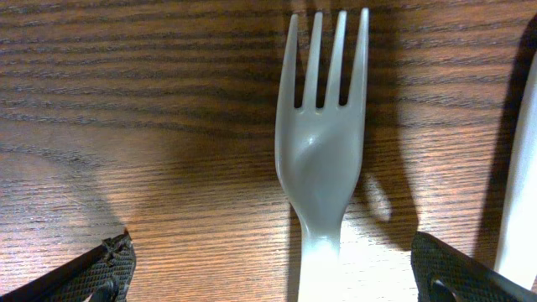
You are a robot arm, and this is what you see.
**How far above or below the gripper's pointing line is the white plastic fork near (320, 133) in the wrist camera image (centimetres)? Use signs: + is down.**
-4.3

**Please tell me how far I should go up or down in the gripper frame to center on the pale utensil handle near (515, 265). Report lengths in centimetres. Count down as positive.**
0.5

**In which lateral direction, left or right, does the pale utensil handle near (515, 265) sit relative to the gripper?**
right

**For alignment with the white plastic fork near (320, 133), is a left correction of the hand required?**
nope

